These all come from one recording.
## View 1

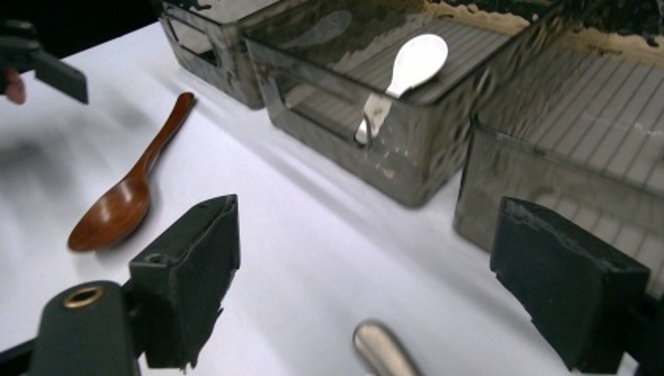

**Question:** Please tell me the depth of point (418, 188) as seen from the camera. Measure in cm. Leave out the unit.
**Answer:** 19.4

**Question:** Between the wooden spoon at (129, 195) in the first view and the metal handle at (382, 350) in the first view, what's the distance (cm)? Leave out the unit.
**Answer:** 19.0

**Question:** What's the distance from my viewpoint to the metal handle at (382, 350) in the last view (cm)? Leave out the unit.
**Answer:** 15.1

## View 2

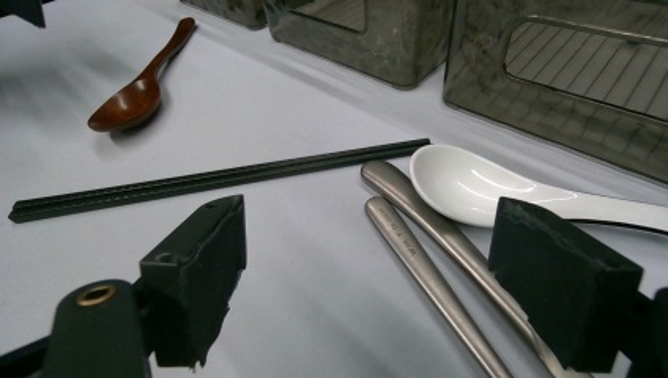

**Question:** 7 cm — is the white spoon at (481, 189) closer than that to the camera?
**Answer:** No.

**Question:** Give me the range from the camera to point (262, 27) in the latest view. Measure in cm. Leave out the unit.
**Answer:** 31.9

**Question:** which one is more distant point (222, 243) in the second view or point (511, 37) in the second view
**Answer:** point (511, 37) in the second view

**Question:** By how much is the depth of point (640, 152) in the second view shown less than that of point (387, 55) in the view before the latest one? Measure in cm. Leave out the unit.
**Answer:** 18.2

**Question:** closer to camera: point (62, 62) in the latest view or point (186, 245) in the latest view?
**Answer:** point (186, 245) in the latest view

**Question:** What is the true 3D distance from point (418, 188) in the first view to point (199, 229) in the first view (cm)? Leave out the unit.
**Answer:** 14.3

